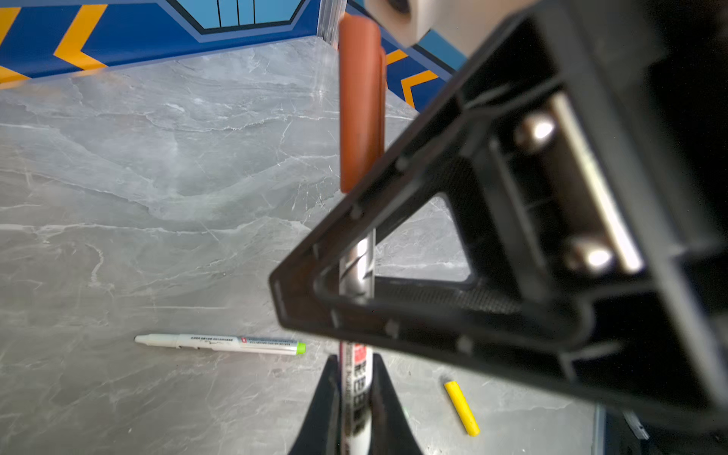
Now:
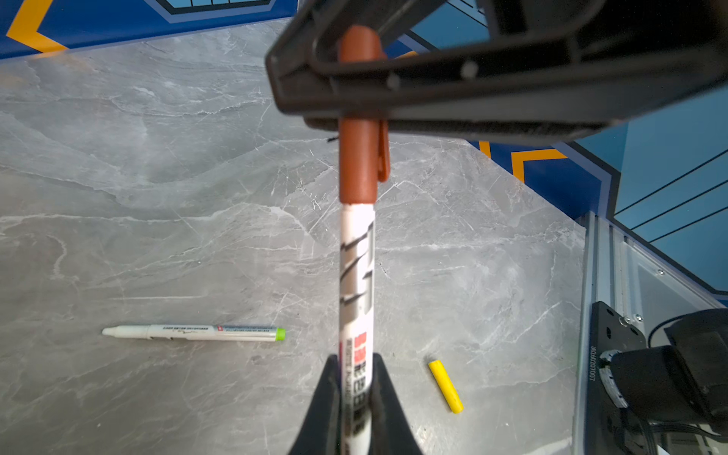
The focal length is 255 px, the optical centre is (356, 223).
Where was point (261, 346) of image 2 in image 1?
[282, 359]
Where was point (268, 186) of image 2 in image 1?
[289, 201]
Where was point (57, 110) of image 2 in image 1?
[97, 125]
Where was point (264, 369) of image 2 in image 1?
[284, 383]
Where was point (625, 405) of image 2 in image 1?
[646, 436]
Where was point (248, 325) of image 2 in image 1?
[270, 337]
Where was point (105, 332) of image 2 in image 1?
[137, 340]
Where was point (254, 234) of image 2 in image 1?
[276, 248]
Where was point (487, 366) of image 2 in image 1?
[503, 389]
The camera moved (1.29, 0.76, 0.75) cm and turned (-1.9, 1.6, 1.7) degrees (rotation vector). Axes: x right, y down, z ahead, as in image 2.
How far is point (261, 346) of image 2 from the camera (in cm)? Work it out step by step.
In image 1: (282, 359)
Lens distortion: small, but non-square pixels can throw off triangulation
Depth ≈ 21.5 cm
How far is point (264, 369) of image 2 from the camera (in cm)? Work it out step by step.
In image 1: (284, 383)
Lens distortion: small, but non-square pixels can throw off triangulation
Depth ≈ 20.7 cm
